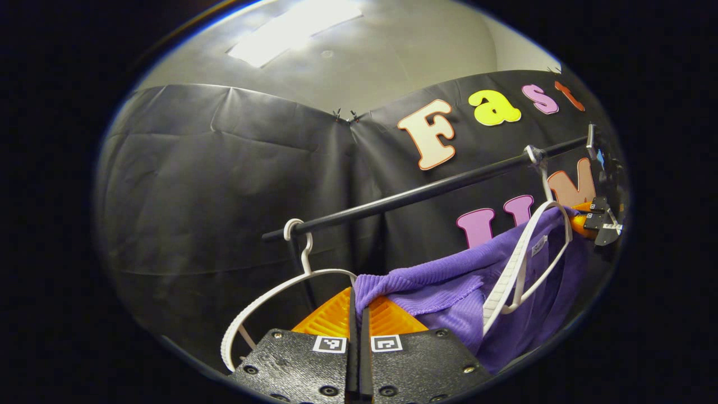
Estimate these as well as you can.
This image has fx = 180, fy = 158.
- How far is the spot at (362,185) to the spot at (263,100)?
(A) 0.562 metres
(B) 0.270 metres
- (A)
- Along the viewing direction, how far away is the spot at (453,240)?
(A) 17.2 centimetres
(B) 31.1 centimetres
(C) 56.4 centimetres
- (C)
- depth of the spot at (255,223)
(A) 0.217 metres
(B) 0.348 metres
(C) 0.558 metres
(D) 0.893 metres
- (B)
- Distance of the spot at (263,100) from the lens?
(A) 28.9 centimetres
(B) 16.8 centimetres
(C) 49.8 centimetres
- (C)
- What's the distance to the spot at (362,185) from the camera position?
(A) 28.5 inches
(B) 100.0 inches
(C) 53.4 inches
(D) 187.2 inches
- (A)
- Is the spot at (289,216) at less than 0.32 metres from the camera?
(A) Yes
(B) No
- (B)
